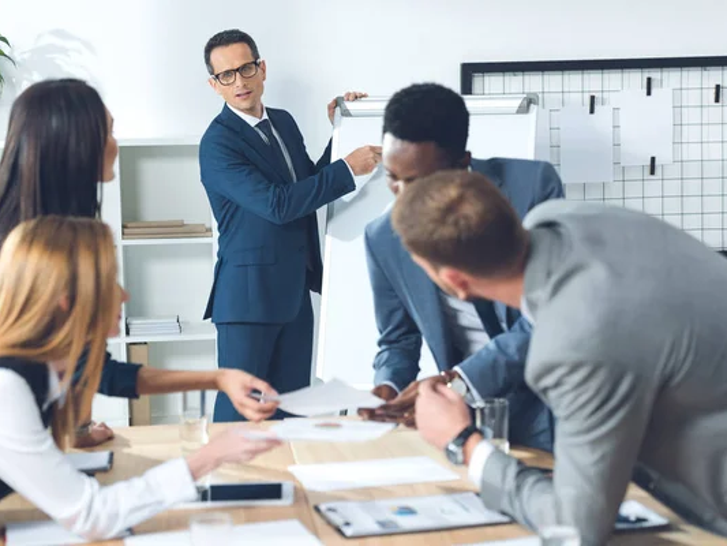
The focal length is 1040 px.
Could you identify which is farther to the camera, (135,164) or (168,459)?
(135,164)

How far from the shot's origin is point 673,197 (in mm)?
4354

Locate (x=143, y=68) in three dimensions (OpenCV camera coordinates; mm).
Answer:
(-884, -821, 4191)

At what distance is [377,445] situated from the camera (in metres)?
2.10

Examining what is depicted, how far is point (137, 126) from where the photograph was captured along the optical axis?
4211mm

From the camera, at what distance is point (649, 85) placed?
14.1 ft

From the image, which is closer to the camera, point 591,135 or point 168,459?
point 168,459

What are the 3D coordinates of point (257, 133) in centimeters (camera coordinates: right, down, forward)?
(-37, -49, 362)

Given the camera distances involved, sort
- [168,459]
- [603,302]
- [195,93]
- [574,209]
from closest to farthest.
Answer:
[603,302] < [574,209] < [168,459] < [195,93]

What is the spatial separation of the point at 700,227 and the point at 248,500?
3.16 metres

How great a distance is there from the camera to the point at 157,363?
4.35m

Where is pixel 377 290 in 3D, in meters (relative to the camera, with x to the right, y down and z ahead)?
(0.03, 0.04, 2.48)

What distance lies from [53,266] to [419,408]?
0.62 meters

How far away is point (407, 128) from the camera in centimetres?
217

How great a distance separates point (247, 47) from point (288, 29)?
58 centimetres

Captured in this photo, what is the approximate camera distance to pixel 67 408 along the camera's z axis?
170 centimetres

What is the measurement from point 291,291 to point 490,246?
87.2 inches

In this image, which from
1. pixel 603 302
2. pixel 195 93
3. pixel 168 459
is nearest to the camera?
pixel 603 302

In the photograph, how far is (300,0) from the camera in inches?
166

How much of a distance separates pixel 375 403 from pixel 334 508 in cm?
28

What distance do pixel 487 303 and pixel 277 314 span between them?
1404 millimetres

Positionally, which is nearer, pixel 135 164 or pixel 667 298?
pixel 667 298

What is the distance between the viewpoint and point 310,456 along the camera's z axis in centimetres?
203
